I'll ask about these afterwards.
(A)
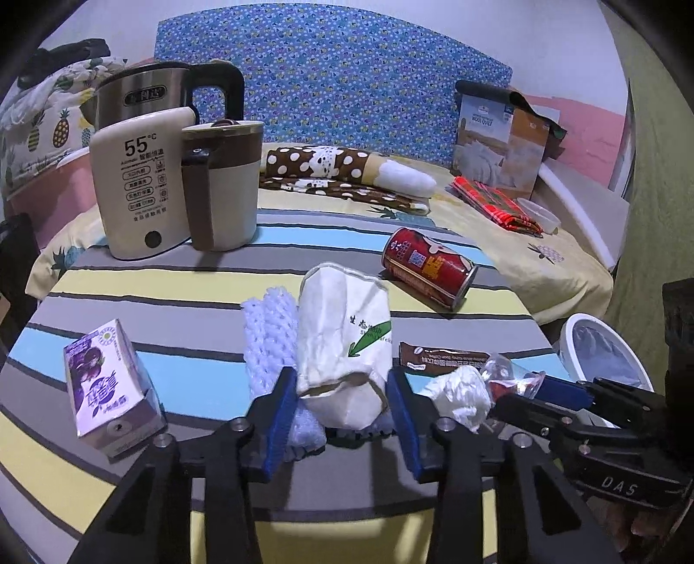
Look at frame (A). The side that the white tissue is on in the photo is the right.
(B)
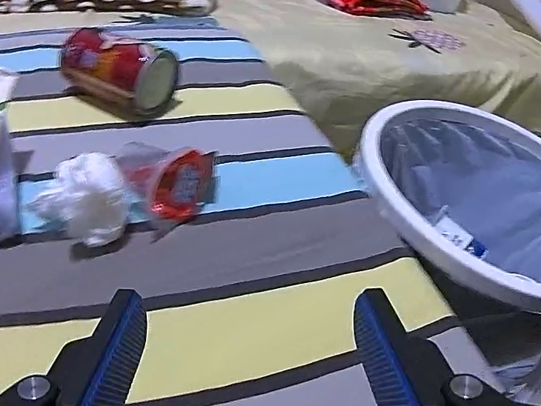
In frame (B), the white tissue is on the left.
